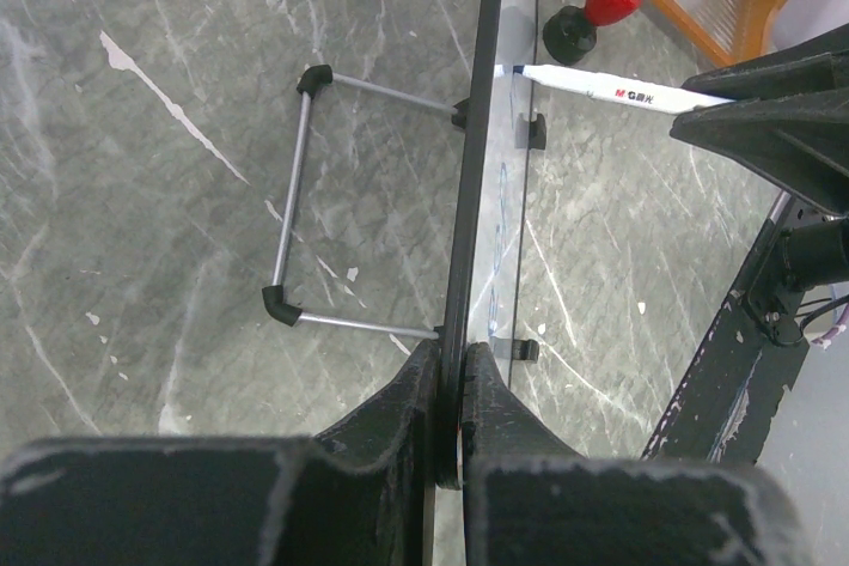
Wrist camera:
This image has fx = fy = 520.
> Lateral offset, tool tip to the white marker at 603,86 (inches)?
Looks like 2.1 inches right.
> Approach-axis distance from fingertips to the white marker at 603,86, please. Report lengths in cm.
10.7 centimetres along the approach axis.
